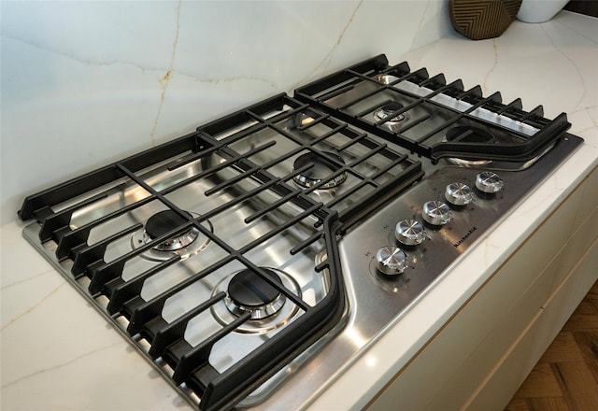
How far apart, point to point, are the burner cap at column 254, row 294 and the black grate at column 432, row 111?
1: 46.0 inches 2: 22.3 inches
=> 2: 22.3 inches
Tell me how far into the scene pixel column 51, row 197 sits, measured from the camera.
1: 49.7 inches 2: 14.5 inches 3: 26.9 inches
=> 1: 49.7 inches
What is the distance between the camera and the gas burner at column 255, row 300?
1: 88.6 inches 2: 125.4 inches 3: 44.2 inches 4: 62.5 inches
=> 3: 44.2 inches
